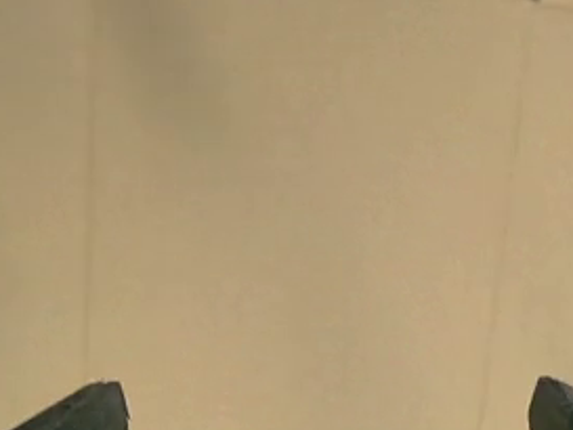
Report the depth value at the surface at (x=208, y=116).
[A] 30.8 centimetres [B] 57.1 centimetres
A
From the camera, how far is the surface at (x=99, y=233)?
[A] 7.4 centimetres [B] 18.7 centimetres [C] 11.8 centimetres [D] 29.9 centimetres
D
depth from camera for the surface at (x=483, y=28)
[A] 71.7 centimetres [B] 34.4 centimetres
B
How far does the surface at (x=357, y=3) lie from the point of view of this shot?
[A] 32.3 centimetres [B] 61.0 centimetres
A
If you stretched a string from the surface at (x=208, y=116) straight to the surface at (x=324, y=34), how long would it be?
[A] 5.5 centimetres [B] 10.6 centimetres
A
Check: the surface at (x=324, y=34) nearer than 73 centimetres to camera?
[A] Yes [B] No
A
distance from camera to the surface at (x=229, y=82)?
[A] 86.5 centimetres [B] 51.7 centimetres [C] 30.9 centimetres
C
How far into the scene is the surface at (x=326, y=74), counting from the camera?
[A] 15.6 centimetres [B] 32.2 centimetres
B
